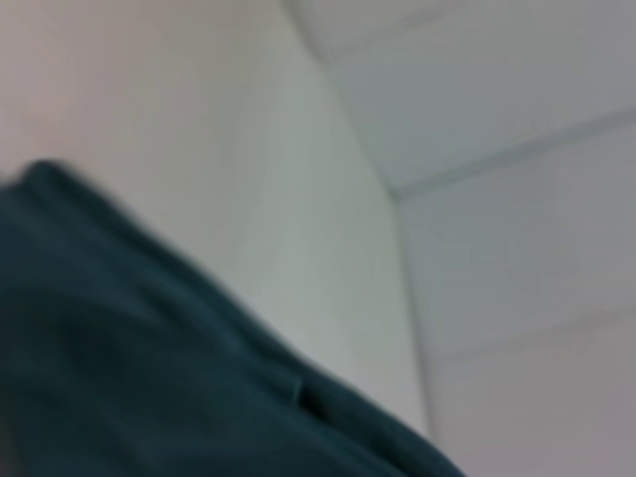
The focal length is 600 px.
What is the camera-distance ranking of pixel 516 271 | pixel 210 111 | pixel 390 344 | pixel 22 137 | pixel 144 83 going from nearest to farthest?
1. pixel 22 137
2. pixel 144 83
3. pixel 210 111
4. pixel 390 344
5. pixel 516 271

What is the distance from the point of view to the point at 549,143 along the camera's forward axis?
1114 mm

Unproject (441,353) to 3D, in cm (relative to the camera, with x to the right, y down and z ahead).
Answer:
(22.0, 18.7, 102.3)

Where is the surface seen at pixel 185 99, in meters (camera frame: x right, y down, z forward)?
(-0.100, -0.114, 0.484)

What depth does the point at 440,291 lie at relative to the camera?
42.70 inches

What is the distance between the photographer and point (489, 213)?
1.119 metres

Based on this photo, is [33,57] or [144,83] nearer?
[33,57]

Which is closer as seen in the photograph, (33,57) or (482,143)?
(33,57)

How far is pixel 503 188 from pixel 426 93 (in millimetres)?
251

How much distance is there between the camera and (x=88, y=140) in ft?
1.168

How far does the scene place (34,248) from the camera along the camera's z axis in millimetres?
284

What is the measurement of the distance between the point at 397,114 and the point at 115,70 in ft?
2.334

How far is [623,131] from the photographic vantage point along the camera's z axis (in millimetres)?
1086

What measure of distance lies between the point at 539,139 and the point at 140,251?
925 mm

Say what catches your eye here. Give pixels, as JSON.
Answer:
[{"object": "shirt", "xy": [150, 378]}]

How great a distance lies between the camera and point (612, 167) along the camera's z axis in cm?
105.8

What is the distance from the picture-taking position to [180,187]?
0.438 meters

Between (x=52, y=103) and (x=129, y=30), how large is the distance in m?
0.123
